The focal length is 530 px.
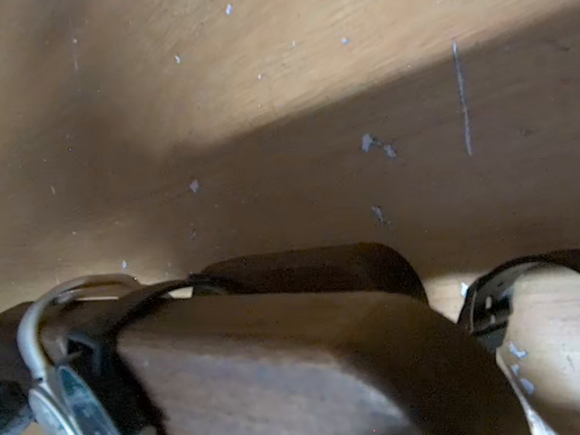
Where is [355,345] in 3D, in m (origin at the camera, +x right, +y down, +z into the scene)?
(0.011, 0.019, 0.084)

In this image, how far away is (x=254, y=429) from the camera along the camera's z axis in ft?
0.359

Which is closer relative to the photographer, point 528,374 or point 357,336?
point 357,336

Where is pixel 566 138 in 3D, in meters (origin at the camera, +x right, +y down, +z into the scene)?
(0.074, -0.020, 0.129)

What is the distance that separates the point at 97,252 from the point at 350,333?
320 mm

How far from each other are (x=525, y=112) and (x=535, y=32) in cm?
2.0

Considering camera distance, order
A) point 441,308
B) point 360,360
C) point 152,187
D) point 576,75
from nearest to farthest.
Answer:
point 360,360 → point 576,75 → point 441,308 → point 152,187

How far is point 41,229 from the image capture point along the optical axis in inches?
17.80

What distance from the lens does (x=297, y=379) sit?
0.092 meters

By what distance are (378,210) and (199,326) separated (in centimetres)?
8.4

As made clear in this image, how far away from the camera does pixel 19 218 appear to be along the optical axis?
1.613ft

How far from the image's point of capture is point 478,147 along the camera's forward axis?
0.490ft

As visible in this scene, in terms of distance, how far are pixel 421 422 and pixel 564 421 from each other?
0.304ft

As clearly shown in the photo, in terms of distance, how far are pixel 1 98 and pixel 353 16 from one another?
15.10 inches

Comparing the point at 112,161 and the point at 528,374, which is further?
the point at 112,161

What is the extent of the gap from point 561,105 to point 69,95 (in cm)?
32.4

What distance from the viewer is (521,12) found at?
5.29 inches

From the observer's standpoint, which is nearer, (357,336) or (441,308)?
(357,336)

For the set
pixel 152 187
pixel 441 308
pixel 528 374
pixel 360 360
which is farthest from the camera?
pixel 152 187

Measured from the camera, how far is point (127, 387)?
145mm

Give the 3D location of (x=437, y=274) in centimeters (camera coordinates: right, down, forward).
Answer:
(5.0, 1.8, 16.7)

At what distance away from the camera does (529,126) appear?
5.37 inches

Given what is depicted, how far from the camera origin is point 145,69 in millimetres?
295
